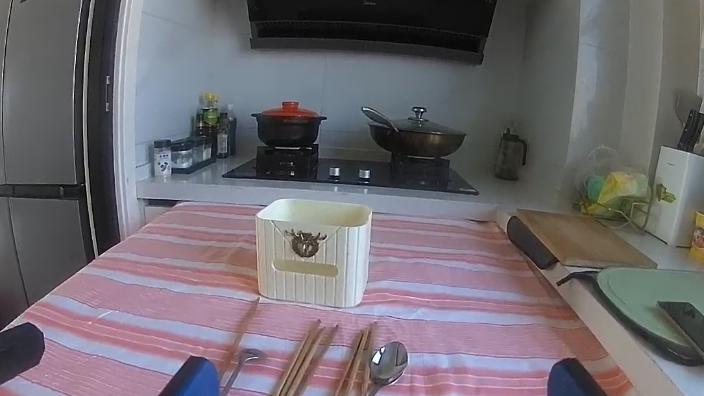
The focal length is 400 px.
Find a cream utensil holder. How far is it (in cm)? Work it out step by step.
Pixel: (311, 247)
Edge pixels: (257, 248), (369, 257)
Span in pixels = sqrt((369 - 257)**2 + (257 - 248)**2) = 112 px
Real span ~ 16.3 cm
Distance from the camera = focal length * real span / span in pixels = 400 * 16.3 / 112 = 58.2 cm
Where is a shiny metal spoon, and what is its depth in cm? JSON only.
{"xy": [390, 358], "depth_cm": 44.5}
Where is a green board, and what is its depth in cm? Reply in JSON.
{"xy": [635, 294], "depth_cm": 51.0}
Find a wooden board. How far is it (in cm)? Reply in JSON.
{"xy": [574, 238], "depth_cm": 74.2}
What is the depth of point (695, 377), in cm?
33.6
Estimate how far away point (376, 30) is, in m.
1.29
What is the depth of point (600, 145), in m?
1.06
